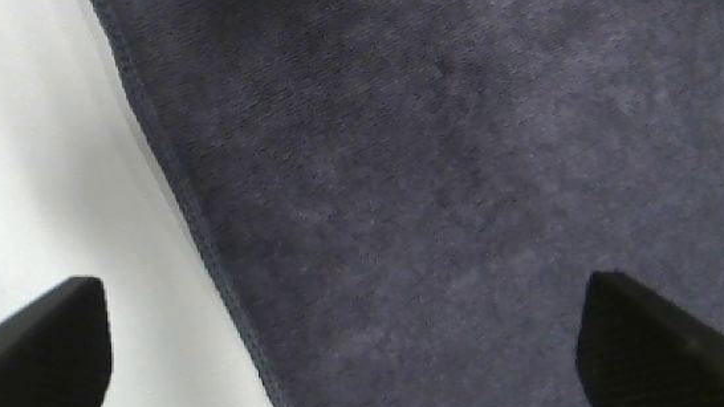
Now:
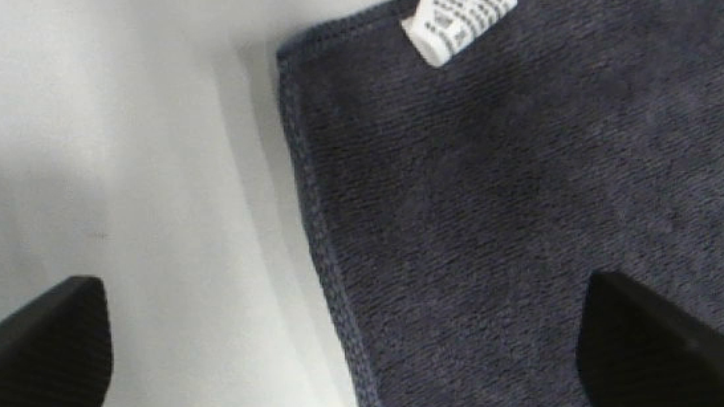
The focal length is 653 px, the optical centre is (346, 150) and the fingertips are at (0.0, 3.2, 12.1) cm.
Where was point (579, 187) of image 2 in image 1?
[353, 43]
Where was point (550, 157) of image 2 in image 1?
[323, 19]
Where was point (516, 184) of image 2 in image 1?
[299, 43]
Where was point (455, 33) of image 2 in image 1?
out of view
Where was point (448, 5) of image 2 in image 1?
out of view
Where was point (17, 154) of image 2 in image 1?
out of view
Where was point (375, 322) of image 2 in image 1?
[194, 155]
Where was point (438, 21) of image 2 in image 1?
out of view
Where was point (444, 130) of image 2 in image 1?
out of view
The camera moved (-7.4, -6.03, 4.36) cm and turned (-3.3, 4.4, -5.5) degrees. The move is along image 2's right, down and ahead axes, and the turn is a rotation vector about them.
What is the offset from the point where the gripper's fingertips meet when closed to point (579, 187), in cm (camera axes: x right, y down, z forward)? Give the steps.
Match in image 1: (353, 43)
Lens distortion: small
Corrected for the turn = (353, 43) rotated by (3.3, -4.4, 5.5) degrees = (315, 3)
Shift in x = 315 - 579 = -264 px
Pixels from centre = 315 - 346 = -31 px
Depth = (focal length × move right - pixels from centre × move ahead) / shift = (653 × (-7.4) - (-31) × 4.36) / (-264) = (-4832.2 - (-135.16)) / (-264) = -4697.04 / (-264) = 17.8 cm
Right of the camera = (x - centre x) × depth / focal length = (579 - 346) × 17.8 / 653 = 6.4 cm
Down from the camera = (y - centre y) × depth / focal length = (187 - 150) × 17.8 / 653 = 1.0 cm
From the fingertips = (right, down, depth) - fingertips = (6.4, 1.0, 17.8) - (0.0, 3.2, 12.1) = (6.4, -2.2, 5.7) cm
Between the fingers? no
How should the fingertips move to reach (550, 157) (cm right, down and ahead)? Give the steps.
Match in image 1: (323, 19)
Lens distortion: small
Corrected for the turn = (323, 19) rotated by (3.3, -4.4, 5.5) degrees = (287, -25)
Shift in x = 287 - 550 = -263 px
Pixels from centre = 287 - 346 = -59 px
Depth = (focal length × move right - pixels from centre × move ahead) / shift = (653 × (-7.4) - (-59) × 4.36) / (-263) = (-4832.2 - (-257.24)) / (-263) = -4574.96 / (-263) = 17.4 cm
Right of the camera = (x - centre x) × depth / focal length = (550 - 346) × 17.4 / 653 = 5.4 cm
Down from the camera = (y - centre y) × depth / focal length = (157 - 150) × 17.4 / 653 = 0.2 cm
From the fingertips = (right, down, depth) - fingertips = (5.4, 0.2, 17.4) - (0.0, 3.2, 12.1) = (5.4, -3.0, 5.3) cm
Between the fingers? no
